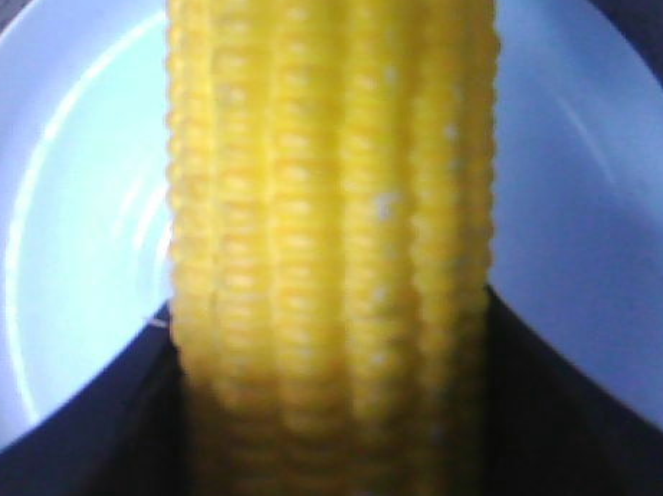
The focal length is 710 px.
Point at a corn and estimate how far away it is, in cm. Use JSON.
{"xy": [331, 184], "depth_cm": 8.2}
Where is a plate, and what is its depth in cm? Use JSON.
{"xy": [20, 256], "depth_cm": 18.6}
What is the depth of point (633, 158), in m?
0.148
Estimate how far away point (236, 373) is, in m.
0.084
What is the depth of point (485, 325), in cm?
9.3
